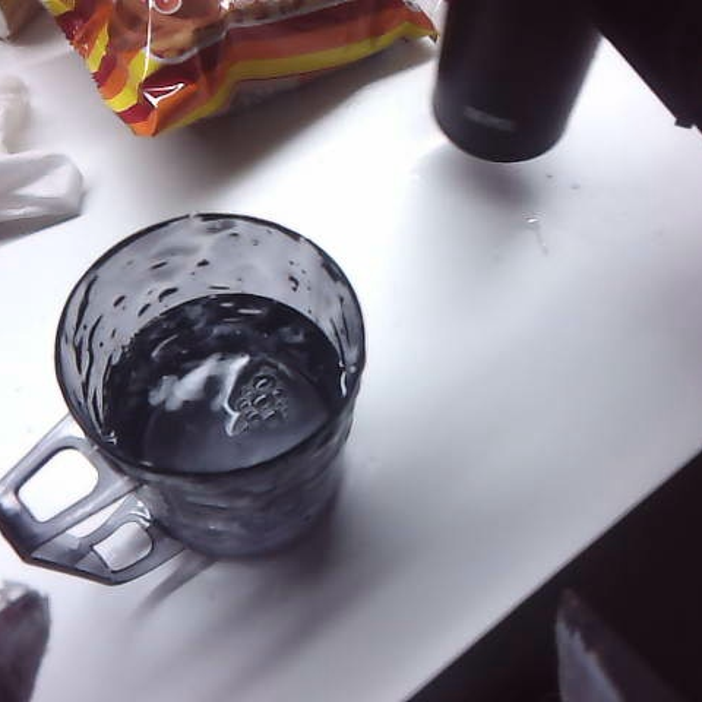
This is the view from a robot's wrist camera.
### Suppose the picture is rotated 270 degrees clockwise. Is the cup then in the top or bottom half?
bottom

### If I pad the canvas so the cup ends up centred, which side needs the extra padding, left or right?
left

